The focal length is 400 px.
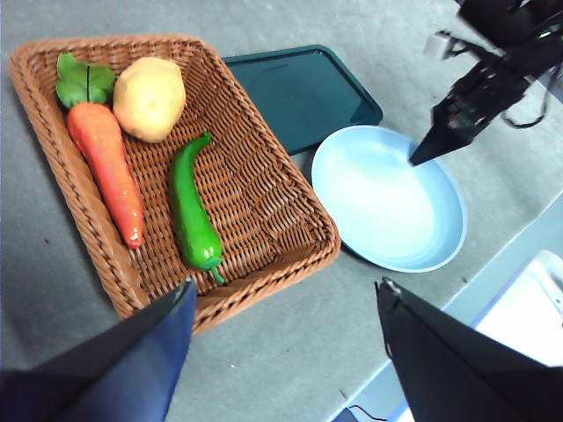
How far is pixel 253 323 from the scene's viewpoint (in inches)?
13.72

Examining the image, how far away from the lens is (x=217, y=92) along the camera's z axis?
0.428m

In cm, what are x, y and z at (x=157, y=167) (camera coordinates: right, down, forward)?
(-12.4, -4.2, 38.2)

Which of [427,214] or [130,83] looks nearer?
[130,83]

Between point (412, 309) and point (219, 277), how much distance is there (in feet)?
0.838

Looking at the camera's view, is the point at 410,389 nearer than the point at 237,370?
Yes

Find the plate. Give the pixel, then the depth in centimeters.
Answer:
[388,203], 49.1 centimeters

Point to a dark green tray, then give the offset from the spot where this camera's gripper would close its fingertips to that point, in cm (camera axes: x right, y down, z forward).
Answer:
(300, 91), offset (1.6, -19.2, 41.7)

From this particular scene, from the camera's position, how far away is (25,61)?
32.5 centimetres

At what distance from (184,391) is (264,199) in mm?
183

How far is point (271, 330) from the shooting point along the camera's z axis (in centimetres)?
35.2

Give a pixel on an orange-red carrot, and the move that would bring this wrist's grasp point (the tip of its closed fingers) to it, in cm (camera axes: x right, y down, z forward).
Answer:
[106, 168], offset (-14.9, -6.5, 20.3)

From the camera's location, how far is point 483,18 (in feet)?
1.238

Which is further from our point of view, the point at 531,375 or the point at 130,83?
the point at 130,83

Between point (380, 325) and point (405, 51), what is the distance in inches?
20.59

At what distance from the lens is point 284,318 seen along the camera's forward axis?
14.24 inches

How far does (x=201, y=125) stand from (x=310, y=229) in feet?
0.573

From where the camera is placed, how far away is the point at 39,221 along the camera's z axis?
326 millimetres

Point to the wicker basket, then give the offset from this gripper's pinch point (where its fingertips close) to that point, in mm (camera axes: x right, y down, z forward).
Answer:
(256,176), offset (-33, -65, 277)

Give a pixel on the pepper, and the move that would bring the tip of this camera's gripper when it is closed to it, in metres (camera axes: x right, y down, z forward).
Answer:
(192,207), offset (-0.082, -0.033, 0.213)

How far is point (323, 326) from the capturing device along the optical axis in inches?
14.64

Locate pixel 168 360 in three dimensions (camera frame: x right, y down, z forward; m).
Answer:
(-0.031, 0.039, 0.105)

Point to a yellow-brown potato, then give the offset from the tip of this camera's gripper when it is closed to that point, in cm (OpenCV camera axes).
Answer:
(149, 98), offset (-12.2, -12.9, 22.9)
